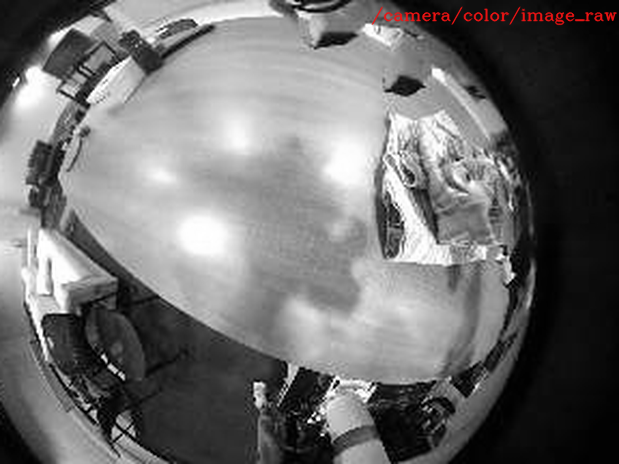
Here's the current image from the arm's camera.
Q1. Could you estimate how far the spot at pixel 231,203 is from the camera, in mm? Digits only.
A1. 211

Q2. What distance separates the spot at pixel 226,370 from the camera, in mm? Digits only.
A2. 791

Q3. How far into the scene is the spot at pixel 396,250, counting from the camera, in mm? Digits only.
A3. 210

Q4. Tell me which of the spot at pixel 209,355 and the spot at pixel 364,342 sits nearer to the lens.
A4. spot at pixel 364,342

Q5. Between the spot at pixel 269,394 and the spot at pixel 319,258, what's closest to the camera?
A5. spot at pixel 319,258

